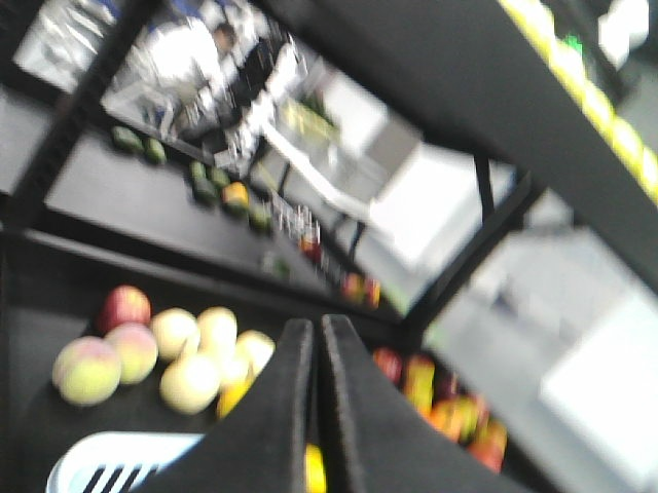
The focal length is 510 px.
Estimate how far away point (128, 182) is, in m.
1.331
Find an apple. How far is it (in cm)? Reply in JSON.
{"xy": [126, 303], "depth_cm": 77.2}
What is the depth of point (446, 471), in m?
0.063
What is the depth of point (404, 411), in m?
0.082
